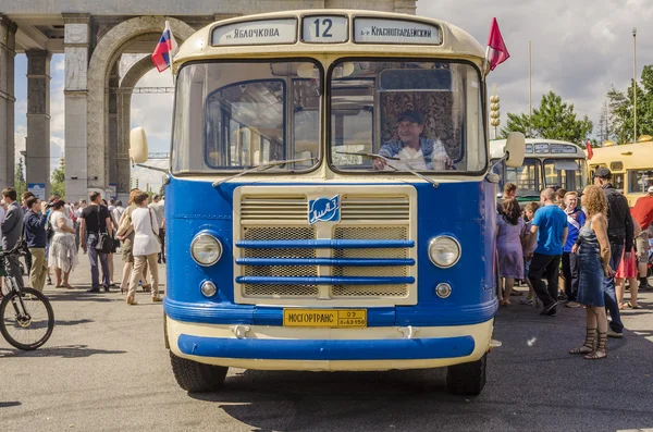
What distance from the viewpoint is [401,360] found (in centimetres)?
566

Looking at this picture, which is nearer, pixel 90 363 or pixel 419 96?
pixel 419 96

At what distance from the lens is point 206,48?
6.02 metres

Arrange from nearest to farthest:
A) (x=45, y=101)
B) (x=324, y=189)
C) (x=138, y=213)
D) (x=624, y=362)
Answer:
1. (x=324, y=189)
2. (x=624, y=362)
3. (x=138, y=213)
4. (x=45, y=101)

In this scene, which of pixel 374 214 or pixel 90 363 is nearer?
pixel 374 214

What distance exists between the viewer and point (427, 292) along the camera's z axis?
5785 mm

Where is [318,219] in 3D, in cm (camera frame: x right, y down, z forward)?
(-6, 2, 569)

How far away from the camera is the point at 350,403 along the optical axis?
21.7 ft

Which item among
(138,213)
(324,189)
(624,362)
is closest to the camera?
(324,189)

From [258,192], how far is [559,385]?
3364 mm

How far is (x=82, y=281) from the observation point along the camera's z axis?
1777 cm

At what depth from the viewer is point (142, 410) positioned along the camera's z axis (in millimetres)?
6398

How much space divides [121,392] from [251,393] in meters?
1.12

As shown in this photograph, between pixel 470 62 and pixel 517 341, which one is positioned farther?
pixel 517 341

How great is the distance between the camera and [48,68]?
50.2 metres

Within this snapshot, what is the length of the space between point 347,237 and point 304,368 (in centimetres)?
94

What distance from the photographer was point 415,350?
5652mm

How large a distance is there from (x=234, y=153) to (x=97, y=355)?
388 cm

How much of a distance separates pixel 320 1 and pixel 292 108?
35296 mm

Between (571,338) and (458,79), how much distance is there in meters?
4.87

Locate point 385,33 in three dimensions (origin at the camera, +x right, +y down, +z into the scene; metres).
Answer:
(0.42, -1.31, 5.99)

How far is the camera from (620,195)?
11.0 m

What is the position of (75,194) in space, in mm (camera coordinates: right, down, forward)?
(-11807, -1025, 39469)
